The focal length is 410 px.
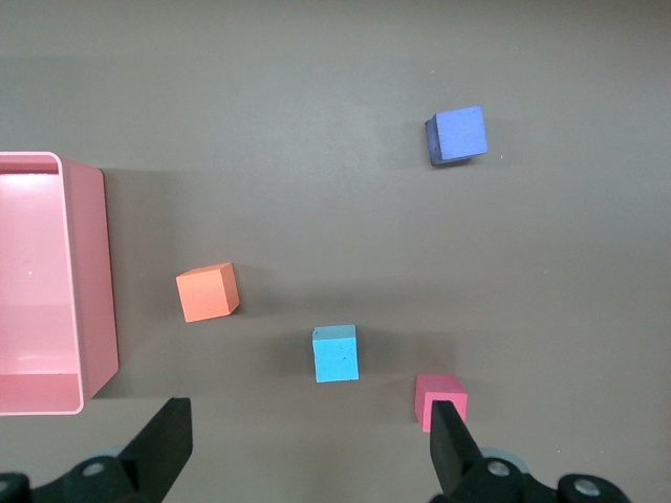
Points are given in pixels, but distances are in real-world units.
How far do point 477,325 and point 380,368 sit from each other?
15.8 cm

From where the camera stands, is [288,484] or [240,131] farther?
[288,484]

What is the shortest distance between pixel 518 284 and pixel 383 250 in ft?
0.675

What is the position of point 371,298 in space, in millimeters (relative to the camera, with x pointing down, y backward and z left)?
(61, -594, -48)

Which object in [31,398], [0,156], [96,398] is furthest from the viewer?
[96,398]

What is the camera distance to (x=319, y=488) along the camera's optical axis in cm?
63.3

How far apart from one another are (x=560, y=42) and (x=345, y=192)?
358 mm

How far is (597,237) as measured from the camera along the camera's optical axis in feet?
1.923

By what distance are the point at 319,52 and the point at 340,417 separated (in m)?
0.528

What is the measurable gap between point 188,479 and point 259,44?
2.143 feet

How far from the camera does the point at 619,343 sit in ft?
1.992

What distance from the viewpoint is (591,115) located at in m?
0.564

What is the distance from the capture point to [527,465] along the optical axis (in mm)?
631

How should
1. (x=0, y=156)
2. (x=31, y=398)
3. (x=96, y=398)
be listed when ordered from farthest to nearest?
(x=96, y=398), (x=31, y=398), (x=0, y=156)

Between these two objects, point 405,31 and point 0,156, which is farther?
point 405,31

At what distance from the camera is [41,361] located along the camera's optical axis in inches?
23.48

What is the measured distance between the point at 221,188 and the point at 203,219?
0.169 ft

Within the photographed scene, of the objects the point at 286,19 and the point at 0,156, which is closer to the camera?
the point at 0,156

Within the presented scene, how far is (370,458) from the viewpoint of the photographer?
0.627m

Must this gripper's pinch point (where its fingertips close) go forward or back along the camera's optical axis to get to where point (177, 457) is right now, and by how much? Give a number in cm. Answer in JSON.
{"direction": "back", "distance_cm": 2.5}

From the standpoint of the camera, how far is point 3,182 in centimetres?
56.2

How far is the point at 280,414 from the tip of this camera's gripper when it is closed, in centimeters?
49.2

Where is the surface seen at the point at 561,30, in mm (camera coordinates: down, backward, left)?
(-307, -549, -304)

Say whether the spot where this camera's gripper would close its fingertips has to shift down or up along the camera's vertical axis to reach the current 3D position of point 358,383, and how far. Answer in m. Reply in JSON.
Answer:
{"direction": "down", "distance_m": 0.129}

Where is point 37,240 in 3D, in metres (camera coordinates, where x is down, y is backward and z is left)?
(-0.022, -0.573, 0.430)

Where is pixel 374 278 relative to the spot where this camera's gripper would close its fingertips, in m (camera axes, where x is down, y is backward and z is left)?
(-0.030, -0.426, -0.063)

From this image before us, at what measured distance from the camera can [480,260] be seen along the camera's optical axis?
0.589 m
